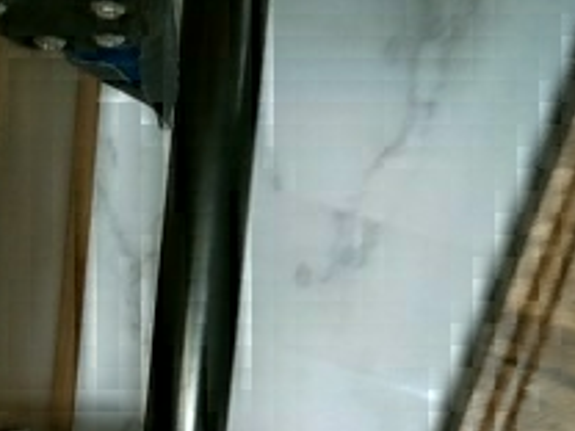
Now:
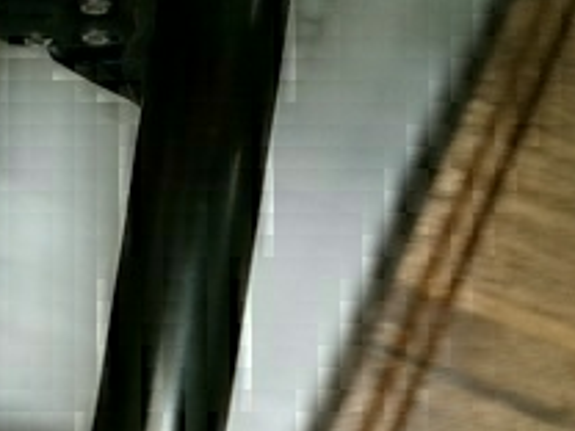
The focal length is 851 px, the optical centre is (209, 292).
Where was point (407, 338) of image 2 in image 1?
[516, 349]
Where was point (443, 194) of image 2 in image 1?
[539, 240]
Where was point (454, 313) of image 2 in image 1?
[552, 328]
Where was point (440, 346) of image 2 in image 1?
[543, 353]
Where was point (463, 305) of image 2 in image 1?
[558, 321]
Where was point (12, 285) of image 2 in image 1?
hidden
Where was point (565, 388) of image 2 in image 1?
out of view
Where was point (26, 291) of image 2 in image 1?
hidden
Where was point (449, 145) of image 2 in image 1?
[542, 202]
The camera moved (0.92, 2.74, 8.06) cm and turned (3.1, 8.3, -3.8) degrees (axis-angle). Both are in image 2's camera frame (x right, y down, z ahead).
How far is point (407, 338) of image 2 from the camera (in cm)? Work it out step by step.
Same point in image 1: (516, 349)
Lens distortion: small
With the camera's turn undone = (516, 349) rotated by (-3.1, -8.3, 3.8) degrees = (378, 408)
Shift in y = 408 - 338 = 70 px
Pixels from centre = 408 - 292 = 116 px
Depth = (focal length * move down - pixels from centre * move ahead) / shift = (851 * 2.74 - 116 * 8.06) / 70 = (2331.74 - 934.96) / 70 = 1396.78 / 70 = 20.0 cm
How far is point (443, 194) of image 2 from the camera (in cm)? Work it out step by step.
Same point in image 1: (539, 240)
Lens distortion: small
With the camera's turn undone = (539, 240) rotated by (-3.1, -8.3, 3.8) degrees = (405, 304)
Shift in y = 304 - 194 = 110 px
Pixels from centre = 304 - 292 = 12 px
Depth = (focal length * move down - pixels from centre * move ahead) / shift = (851 * 2.74 - 12 * 8.06) / 110 = (2331.74 - 96.72) / 110 = 2235.02 / 110 = 20.3 cm
